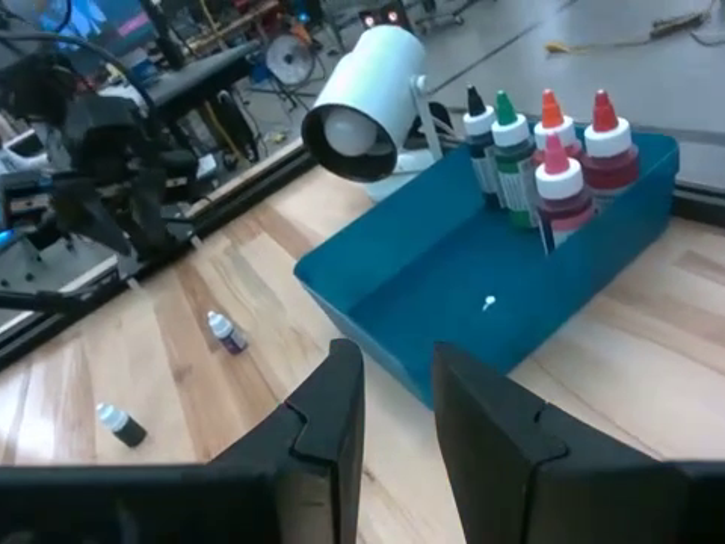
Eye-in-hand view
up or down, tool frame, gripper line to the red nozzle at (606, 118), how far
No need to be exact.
Up by 0.04 metres
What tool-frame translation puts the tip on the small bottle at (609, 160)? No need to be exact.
Right by 0.16 metres, up by 0.01 metres and forward by 0.24 metres
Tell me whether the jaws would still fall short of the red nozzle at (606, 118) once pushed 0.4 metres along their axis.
No
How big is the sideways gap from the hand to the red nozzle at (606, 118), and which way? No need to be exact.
Right by 0.15 metres
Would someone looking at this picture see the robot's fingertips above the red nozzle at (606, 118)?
No
